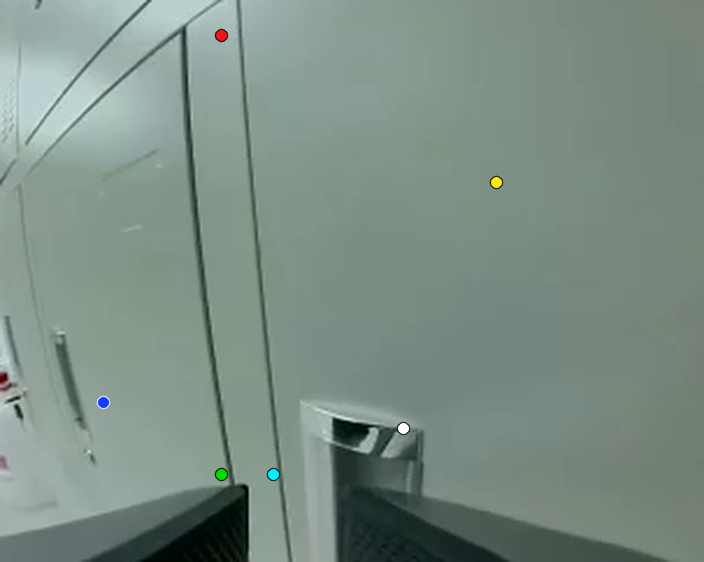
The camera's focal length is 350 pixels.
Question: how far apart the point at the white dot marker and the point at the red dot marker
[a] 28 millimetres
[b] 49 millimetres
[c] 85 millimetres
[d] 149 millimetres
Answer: [d] 149 millimetres

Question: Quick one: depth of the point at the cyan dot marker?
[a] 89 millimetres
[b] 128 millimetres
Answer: [b] 128 millimetres

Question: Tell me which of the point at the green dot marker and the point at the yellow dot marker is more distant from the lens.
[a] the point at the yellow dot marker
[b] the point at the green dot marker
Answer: [b] the point at the green dot marker

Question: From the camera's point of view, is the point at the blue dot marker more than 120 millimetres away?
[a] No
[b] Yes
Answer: [b] Yes

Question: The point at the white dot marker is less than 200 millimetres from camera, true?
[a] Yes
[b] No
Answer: [a] Yes

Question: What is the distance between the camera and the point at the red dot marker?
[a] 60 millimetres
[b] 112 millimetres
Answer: [b] 112 millimetres

